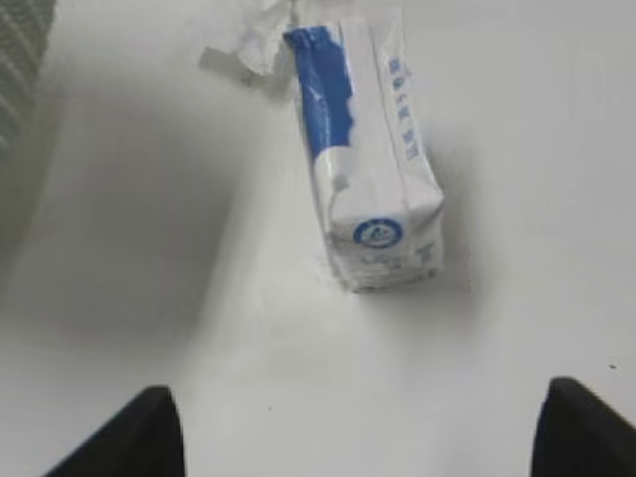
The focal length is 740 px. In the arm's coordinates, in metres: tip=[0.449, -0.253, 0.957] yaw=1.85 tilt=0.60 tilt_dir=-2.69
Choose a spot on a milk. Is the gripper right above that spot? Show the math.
Milk: pixel (368, 152)
Going straight down, the gripper lands at: (403, 423)
Offset right in the image: about -0.004 m
Offset up in the image: about 0.076 m
Image right, in the arm's axes = (cos(yaw), sin(yaw)) = (cos(1.85), sin(1.85)) = (-0.276, 0.961)
Image up, in the arm's axes = (-sin(yaw), cos(yaw)) = (-0.961, -0.276)
Move = offset right * image right + offset up * image up = -0.004 * (-0.276, 0.961) + 0.076 * (-0.961, -0.276) = (-0.072, -0.025) m
Target = tip + move = (0.449, -0.253) + (-0.072, -0.025) = (0.377, -0.278) m
Distance to move = sqrt((-0.072)^2 + (-0.025)^2) = 0.076 m
Lined up (within 0.02 m)? 0.076 >= 0.02, so no
